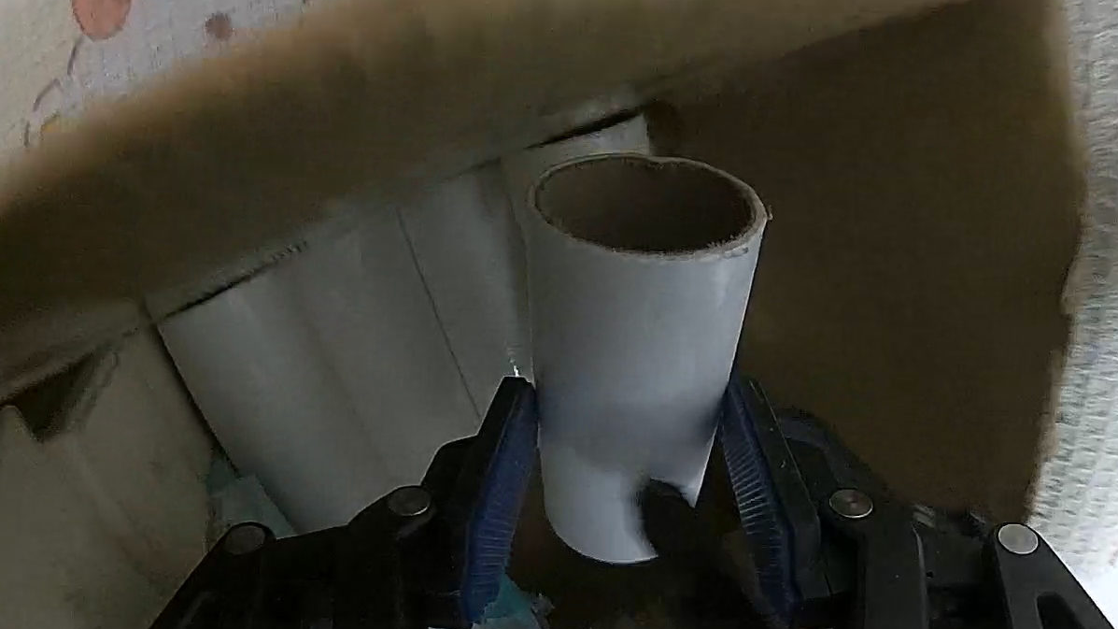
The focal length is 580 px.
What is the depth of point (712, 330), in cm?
9.7
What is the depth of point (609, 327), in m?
0.094
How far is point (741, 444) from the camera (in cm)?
9.9
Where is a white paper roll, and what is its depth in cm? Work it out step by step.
Location: (627, 390)
Opposite edges: (532, 334), (727, 379)
Span in pixels = √((727 - 532)² + (379 - 334)²) = 200 px
Real span ≈ 3.7 cm
Distance from the camera = focal length × real span / span in pixels = 580 × 3.7 / 200 = 10.7 cm
